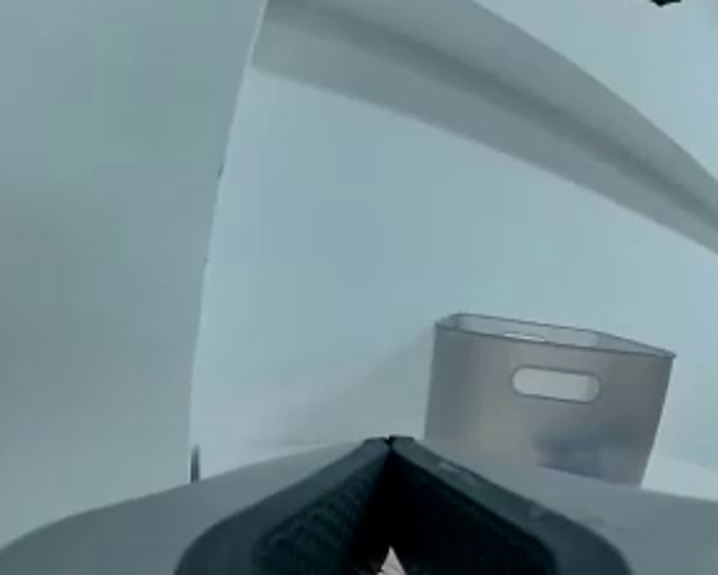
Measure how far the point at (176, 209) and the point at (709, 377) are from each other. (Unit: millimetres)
1939 millimetres
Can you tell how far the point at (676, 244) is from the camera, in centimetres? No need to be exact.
102 centimetres
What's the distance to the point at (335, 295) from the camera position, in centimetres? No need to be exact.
58 centimetres
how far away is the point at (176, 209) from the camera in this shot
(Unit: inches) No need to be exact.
12 inches
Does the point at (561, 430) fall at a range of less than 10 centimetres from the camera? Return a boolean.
False
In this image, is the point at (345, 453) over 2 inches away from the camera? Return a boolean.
True
